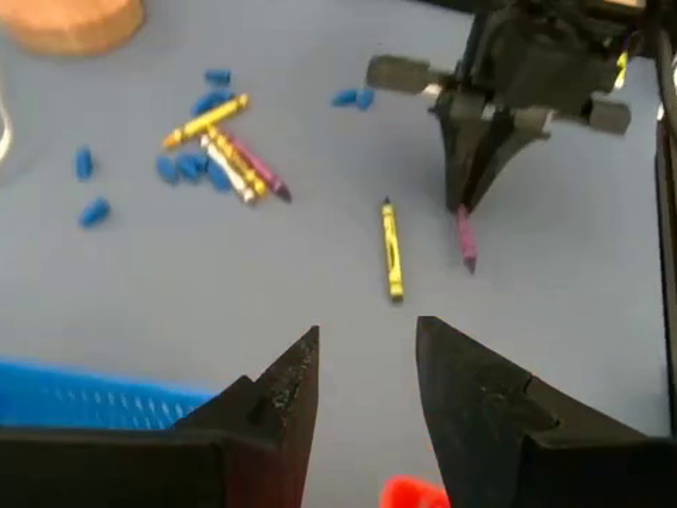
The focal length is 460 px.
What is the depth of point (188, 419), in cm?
6.0
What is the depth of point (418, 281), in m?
0.328
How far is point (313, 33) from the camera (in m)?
0.493
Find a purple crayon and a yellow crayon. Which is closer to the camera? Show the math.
Purple crayon: pixel (277, 185), depth ≈ 36.0 cm
Yellow crayon: pixel (236, 105), depth ≈ 41.1 cm
Comparison: 36.0 < 41.1
Answer: purple crayon
